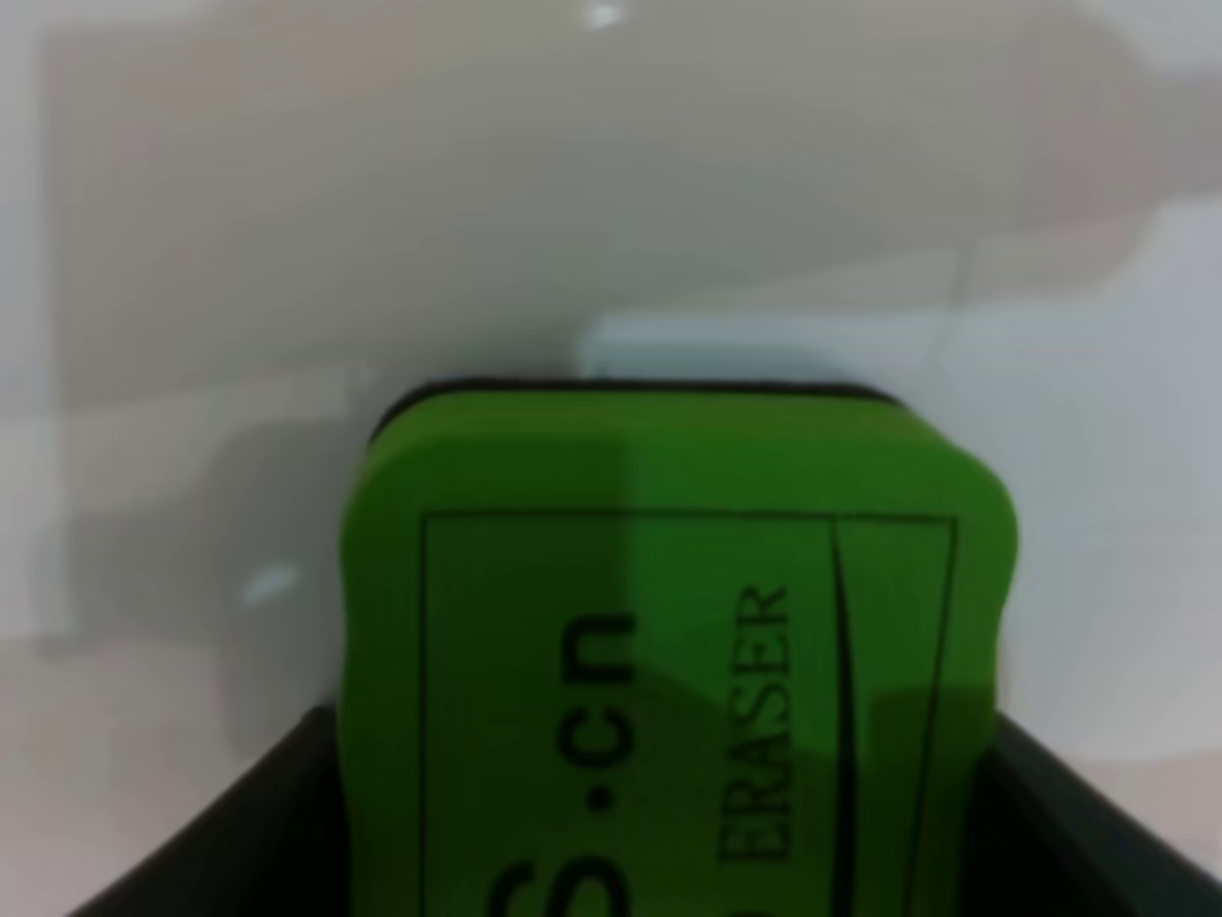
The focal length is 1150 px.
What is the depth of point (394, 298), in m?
0.117
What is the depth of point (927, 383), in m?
0.128
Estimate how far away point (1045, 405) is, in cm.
13.1
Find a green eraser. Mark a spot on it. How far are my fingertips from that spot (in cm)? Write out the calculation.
Where the fingertips would meet: at (653, 747), depth ~ 12.4 cm
Green eraser: at (673, 635), depth ~ 10.4 cm
Forward = object depth - fingertip depth = 10.4 - 12.4 = -2.0 cm
Right of the fingertips ~ 0.1 cm
Down from the fingertips ~ -1.5 cm
Straight-line distance = sqrt(forward**2 + right**2 + down**2) = sqrt((-2.0)**2 + 0.1**2 + (-1.5)**2) = 2.5 cm
